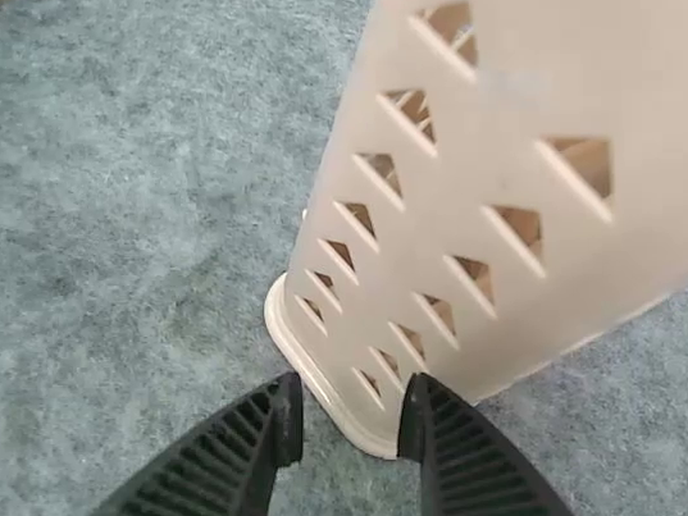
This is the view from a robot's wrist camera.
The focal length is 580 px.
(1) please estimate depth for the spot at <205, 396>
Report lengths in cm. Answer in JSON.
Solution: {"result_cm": 15.9}
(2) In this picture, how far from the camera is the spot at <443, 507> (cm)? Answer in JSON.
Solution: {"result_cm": 8.7}
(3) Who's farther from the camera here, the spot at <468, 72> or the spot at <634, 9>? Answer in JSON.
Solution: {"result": "spot at <468, 72>"}
